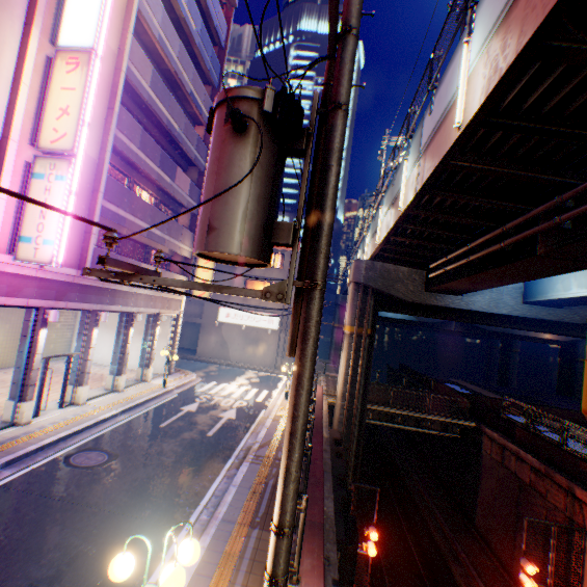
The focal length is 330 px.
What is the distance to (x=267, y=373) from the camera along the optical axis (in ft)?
99.0

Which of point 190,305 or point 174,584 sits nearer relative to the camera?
point 174,584

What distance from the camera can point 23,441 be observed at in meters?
10.4

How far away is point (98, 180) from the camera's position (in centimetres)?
1337

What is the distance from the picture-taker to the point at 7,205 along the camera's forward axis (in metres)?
9.89

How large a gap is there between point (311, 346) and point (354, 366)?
1829 cm

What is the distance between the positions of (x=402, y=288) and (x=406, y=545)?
15.2 meters

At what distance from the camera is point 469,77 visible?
6.83m

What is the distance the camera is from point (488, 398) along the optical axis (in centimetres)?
2632

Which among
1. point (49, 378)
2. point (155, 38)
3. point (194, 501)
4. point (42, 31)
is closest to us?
point (194, 501)

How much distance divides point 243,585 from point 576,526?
13688 mm

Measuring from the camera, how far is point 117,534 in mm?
7303

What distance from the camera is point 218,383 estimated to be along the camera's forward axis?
23262 mm

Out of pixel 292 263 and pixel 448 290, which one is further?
pixel 448 290

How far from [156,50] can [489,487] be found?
30.5 m

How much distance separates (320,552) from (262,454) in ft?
21.3

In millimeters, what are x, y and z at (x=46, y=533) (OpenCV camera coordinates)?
(-5324, 5162, 6993)

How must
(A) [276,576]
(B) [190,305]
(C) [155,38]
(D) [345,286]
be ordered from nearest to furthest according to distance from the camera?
(A) [276,576] < (C) [155,38] < (B) [190,305] < (D) [345,286]

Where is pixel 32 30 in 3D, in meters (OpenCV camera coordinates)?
(-7.77, -7.82, 9.64)

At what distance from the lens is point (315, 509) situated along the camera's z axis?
24.0 ft

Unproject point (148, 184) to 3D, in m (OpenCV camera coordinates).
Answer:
(-8.57, -6.40, 19.27)

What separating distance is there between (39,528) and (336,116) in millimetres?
9880

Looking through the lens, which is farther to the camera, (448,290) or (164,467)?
(448,290)
